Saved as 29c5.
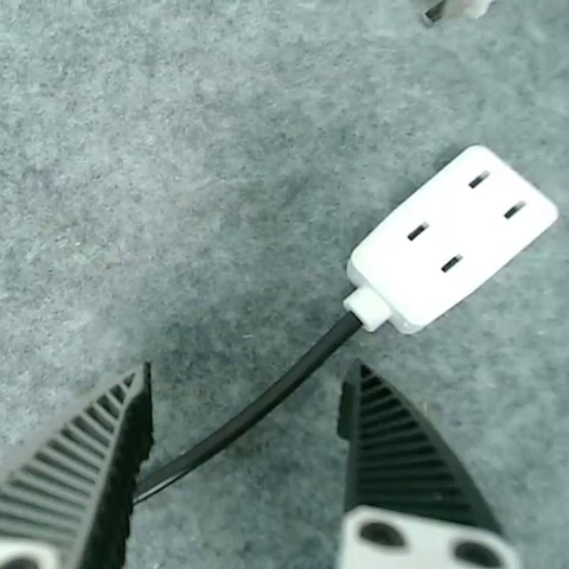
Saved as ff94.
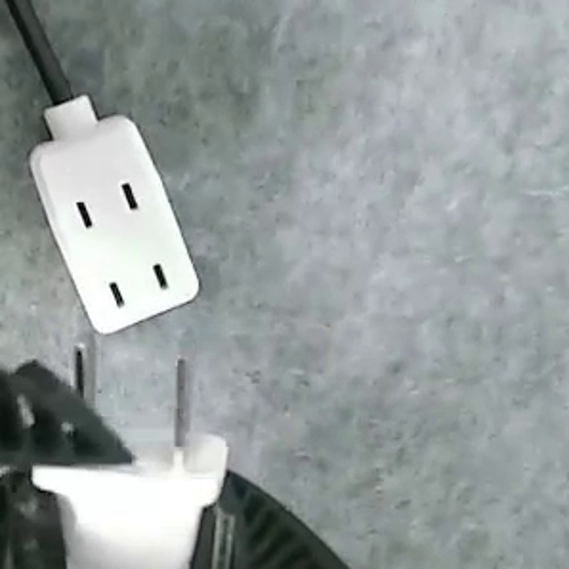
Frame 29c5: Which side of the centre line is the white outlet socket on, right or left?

right

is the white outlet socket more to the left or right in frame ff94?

left

